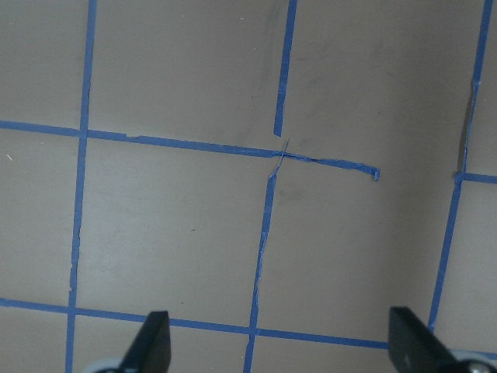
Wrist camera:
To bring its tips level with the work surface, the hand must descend 303 mm.
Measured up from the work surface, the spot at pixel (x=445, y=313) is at 0 mm.
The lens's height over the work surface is 455 mm.
